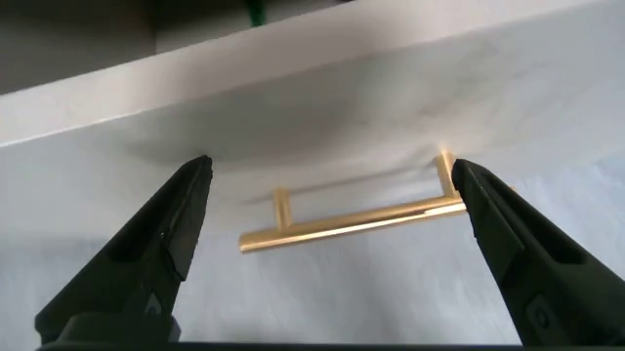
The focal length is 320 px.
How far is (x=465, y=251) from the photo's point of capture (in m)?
0.60

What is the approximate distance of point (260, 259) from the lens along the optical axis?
2.162 feet

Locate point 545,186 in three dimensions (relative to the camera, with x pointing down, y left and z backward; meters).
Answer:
(0.022, -0.442, -0.595)

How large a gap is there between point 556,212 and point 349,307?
426mm

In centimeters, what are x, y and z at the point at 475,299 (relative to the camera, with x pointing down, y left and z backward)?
(23.3, -30.6, -59.0)

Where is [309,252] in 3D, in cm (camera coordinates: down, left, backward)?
(15.5, 0.2, -64.3)

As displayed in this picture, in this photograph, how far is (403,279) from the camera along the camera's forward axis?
61.3cm

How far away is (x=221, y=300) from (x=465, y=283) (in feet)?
1.57

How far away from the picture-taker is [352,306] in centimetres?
61.6

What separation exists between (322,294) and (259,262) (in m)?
0.14

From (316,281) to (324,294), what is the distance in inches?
1.17

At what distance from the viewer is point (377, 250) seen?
2.053ft

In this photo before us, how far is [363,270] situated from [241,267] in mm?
249

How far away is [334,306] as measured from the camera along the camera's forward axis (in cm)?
62.0

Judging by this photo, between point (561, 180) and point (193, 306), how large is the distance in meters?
0.76

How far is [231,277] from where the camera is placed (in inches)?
26.06

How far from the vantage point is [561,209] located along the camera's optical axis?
587 millimetres

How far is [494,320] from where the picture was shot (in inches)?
22.91
